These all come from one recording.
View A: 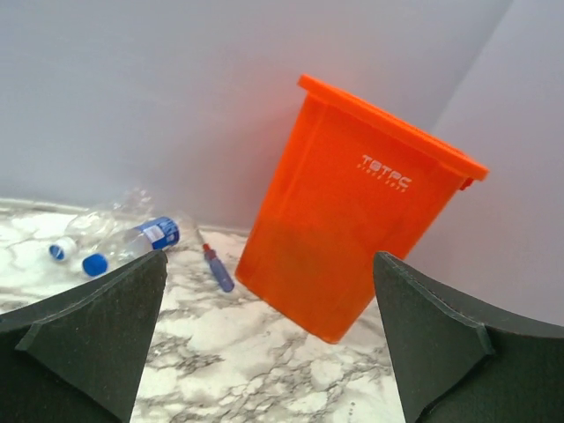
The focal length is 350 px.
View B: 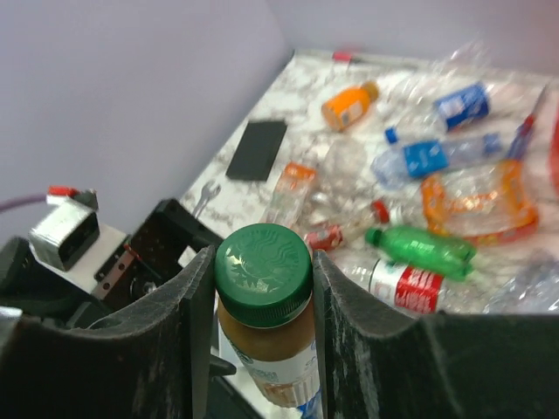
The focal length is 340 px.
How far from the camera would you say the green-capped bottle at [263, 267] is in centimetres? 12.8 cm from the camera.
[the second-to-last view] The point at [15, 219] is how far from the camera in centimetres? Close to 54.1 cm.
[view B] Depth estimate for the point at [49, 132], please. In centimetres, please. Somewhere near 62.3 cm.
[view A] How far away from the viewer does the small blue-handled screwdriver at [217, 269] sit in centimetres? The depth is 63.4 cm.
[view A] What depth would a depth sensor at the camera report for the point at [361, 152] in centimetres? It's about 49.3 cm away.
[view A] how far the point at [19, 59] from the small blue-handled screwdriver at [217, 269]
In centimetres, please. 43.5 cm
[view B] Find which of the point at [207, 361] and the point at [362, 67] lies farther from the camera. Probably the point at [362, 67].
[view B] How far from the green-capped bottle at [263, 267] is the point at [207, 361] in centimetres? I'd say 3.8 cm.
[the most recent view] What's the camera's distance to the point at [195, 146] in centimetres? Maybe 86.0 cm.
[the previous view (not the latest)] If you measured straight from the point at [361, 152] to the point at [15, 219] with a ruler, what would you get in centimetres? approx 54.7 cm
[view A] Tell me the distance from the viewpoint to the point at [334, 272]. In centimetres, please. Approximately 56.5 cm.
